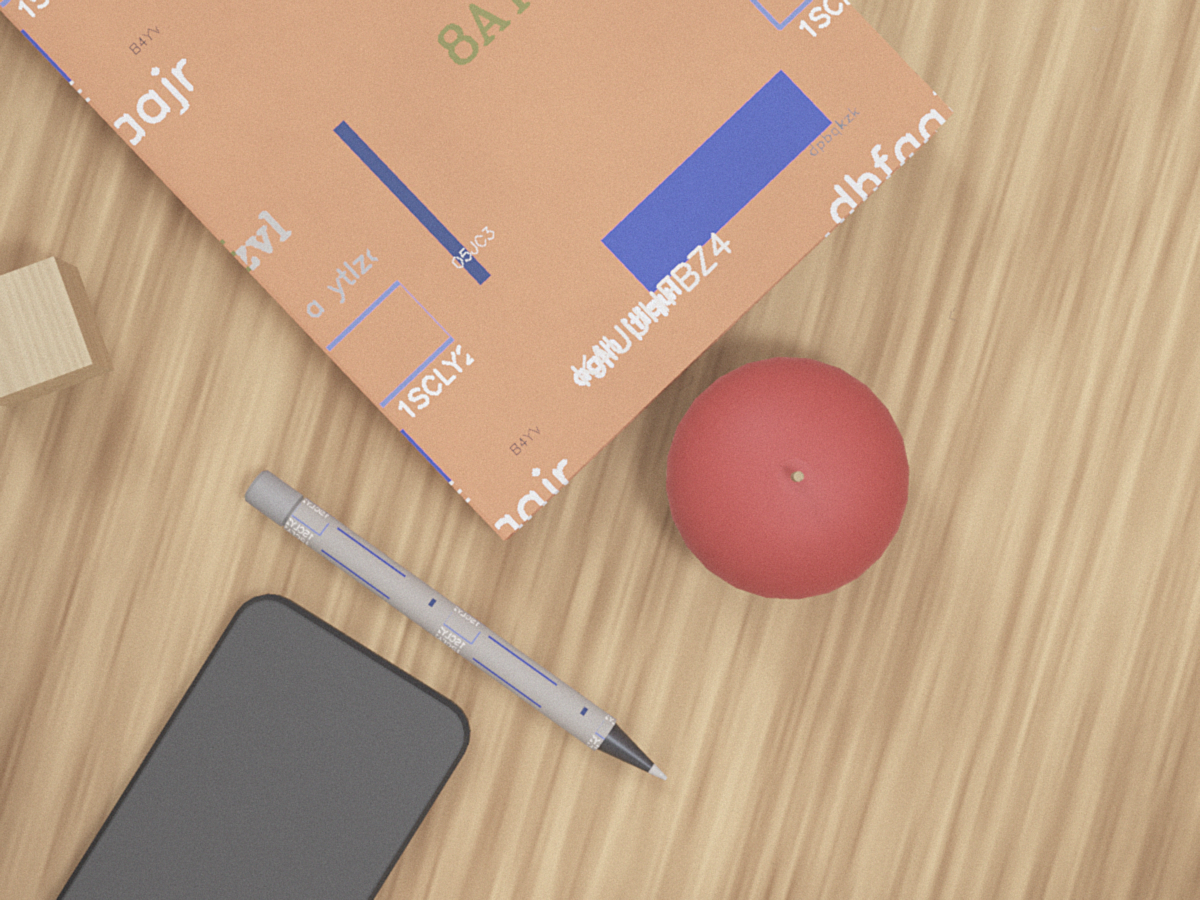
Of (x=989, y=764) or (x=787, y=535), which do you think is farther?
(x=989, y=764)

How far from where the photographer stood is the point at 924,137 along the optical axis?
0.656m

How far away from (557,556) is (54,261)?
0.155 metres

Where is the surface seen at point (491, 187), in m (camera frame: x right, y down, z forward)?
(-0.028, -0.068, 0.655)

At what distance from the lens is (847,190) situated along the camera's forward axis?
0.655 meters

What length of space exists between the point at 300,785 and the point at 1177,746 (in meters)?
0.238

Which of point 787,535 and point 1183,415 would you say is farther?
point 1183,415

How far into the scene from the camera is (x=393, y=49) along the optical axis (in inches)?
25.84

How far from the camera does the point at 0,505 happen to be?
27.09 inches

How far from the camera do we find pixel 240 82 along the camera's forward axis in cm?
65.6

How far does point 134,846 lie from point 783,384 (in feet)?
0.705

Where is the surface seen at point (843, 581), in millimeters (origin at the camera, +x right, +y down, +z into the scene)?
(63, 34, 649)

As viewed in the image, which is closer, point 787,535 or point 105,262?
point 787,535

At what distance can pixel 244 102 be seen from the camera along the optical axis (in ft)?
2.152

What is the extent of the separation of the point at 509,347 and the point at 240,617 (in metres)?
0.106

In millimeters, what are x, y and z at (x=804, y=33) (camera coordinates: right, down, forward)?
(53, -109, 656)

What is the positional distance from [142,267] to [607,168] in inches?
5.26

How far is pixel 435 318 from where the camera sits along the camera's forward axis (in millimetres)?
655

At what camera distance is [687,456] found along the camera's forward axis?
643 millimetres

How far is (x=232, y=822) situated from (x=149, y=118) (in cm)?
18.9

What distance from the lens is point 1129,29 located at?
0.691 m
